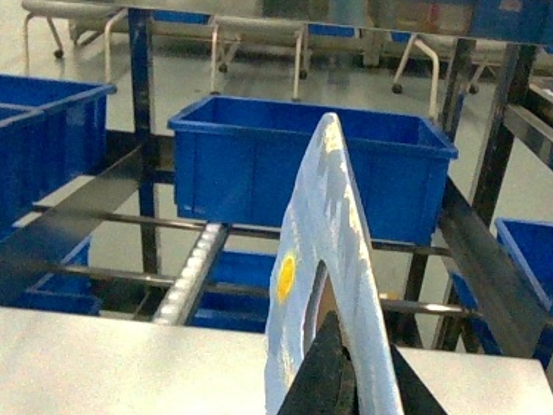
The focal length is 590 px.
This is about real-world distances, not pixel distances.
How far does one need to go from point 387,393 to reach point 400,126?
1.157 metres

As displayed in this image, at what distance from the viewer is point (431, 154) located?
3.078ft

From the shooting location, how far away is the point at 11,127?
0.873 meters

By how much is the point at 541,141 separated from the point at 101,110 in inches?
34.83

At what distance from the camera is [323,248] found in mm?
124

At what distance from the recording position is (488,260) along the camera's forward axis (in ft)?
2.908

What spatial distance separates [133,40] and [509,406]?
98.6cm

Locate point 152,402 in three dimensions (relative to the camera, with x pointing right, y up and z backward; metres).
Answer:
(-0.106, -0.168, -0.517)

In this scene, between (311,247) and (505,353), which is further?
(505,353)

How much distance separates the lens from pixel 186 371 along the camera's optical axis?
0.549 meters

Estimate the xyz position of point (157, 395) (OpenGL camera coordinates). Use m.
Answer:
(-0.103, -0.163, -0.524)

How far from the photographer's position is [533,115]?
3.325 feet

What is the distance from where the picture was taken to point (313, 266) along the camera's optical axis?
131mm

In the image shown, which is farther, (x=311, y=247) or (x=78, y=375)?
(x=78, y=375)

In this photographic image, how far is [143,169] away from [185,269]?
528mm

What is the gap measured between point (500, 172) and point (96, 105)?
33.35 inches

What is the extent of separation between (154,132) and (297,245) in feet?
4.003

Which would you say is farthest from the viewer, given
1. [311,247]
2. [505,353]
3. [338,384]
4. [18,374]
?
[505,353]

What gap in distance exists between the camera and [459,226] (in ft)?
3.376

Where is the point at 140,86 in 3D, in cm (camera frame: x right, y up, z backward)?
(-28.3, 25.6, -124.9)

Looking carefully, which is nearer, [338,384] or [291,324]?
[338,384]

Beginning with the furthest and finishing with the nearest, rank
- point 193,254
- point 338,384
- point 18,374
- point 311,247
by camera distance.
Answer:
1. point 193,254
2. point 18,374
3. point 311,247
4. point 338,384

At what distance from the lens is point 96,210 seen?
1077 mm
